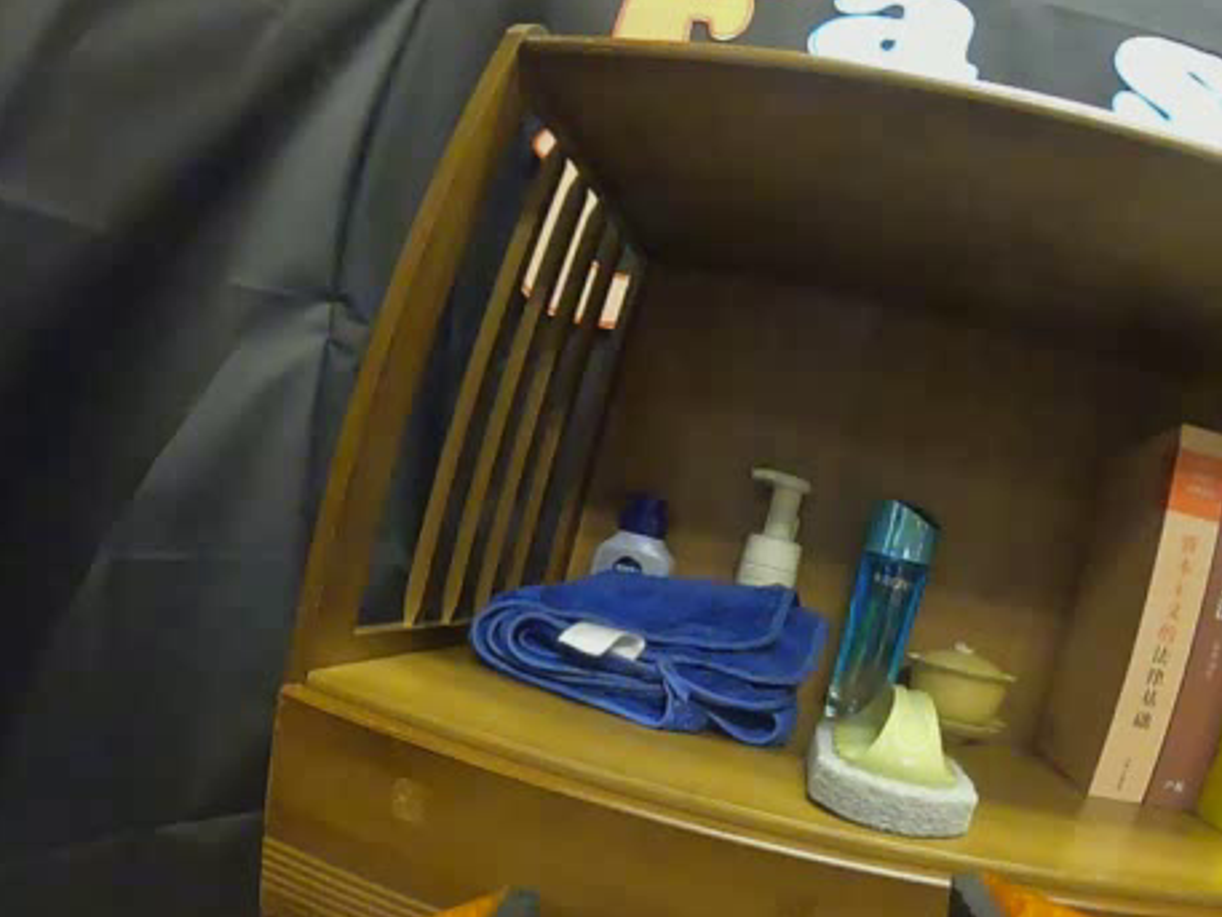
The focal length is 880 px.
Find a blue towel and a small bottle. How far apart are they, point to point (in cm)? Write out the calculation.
Blue towel: pixel (728, 637), depth: about 50.5 cm
Small bottle: pixel (894, 557), depth: about 65.3 cm
Gap in the image plane: about 13.4 cm
Depth gap = 65.3 - 50.5 = 14.8 cm
Distance = sqrt(gap in the image plane^2 + depth gap^2) = sqrt(13.4^2 + 14.8^2) = 20.0 cm
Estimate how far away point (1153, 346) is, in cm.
64.6
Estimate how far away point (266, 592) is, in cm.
100.0
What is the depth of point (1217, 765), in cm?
50.0
